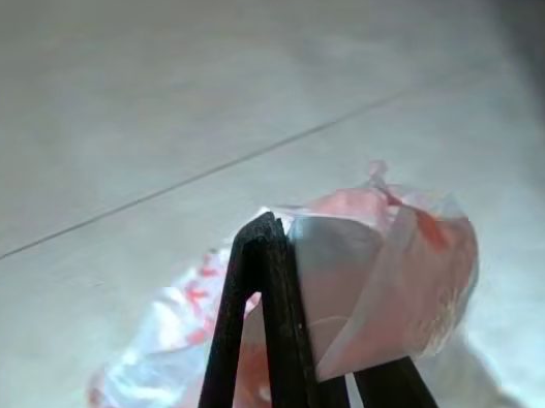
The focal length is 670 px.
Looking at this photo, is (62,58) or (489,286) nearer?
(489,286)

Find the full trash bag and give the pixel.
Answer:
(391, 283)

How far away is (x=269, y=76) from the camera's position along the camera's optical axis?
79.9cm

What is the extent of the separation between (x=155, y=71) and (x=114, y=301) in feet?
0.929

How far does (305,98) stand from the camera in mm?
786

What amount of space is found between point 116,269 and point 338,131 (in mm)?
299

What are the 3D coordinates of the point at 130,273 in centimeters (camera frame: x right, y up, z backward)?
(-16.4, -8.0, -75.4)

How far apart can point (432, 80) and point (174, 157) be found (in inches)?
12.09

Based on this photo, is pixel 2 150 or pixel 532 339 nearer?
pixel 532 339

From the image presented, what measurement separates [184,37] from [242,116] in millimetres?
129

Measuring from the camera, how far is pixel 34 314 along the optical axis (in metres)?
0.767

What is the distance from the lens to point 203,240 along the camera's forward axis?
0.754 m

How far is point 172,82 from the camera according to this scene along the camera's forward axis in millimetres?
814

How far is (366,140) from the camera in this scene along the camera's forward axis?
76.1 cm

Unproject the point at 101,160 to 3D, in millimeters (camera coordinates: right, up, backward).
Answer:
(-206, 51, -797)

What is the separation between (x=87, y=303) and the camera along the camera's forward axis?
0.754 meters

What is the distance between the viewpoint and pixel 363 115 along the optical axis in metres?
0.770
